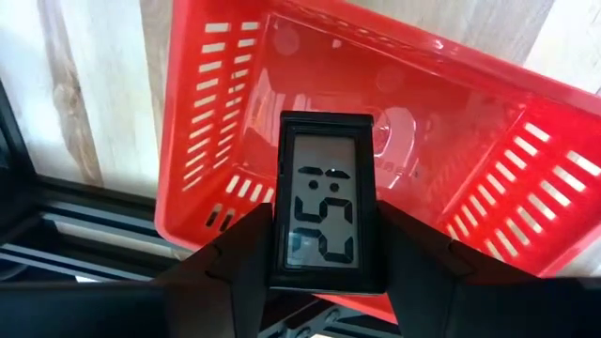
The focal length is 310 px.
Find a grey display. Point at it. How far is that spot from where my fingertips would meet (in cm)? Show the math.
Where the fingertips would meet: pixel (329, 219), depth ≈ 10.9 cm
Grey display: pixel (322, 235), depth ≈ 9.2 cm
Ahead = object depth - fingertip depth = 9.2 - 10.9 = -1.7 cm
Right of the fingertips ≈ -0.4 cm
Down from the fingertips ≈ 0.2 cm
Total distance = √(ahead² + right² + down²) = √((-1.7)² + (-0.4)² + 0.2²) = 1.8 cm
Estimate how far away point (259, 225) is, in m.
0.086
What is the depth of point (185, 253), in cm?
23.5
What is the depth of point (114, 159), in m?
0.199
